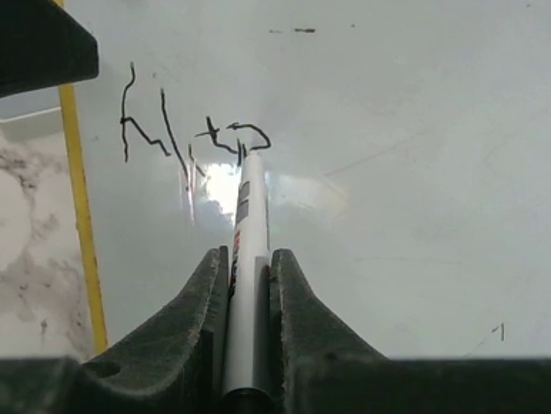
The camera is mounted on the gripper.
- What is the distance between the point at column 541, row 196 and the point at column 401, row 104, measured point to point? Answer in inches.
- about 2.7 in
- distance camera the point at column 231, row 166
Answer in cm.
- about 22.5 cm
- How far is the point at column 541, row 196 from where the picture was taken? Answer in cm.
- about 22.1 cm
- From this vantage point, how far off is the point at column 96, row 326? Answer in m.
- about 0.263 m
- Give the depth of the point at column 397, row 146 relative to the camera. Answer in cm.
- about 21.7 cm
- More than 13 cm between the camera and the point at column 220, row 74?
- yep
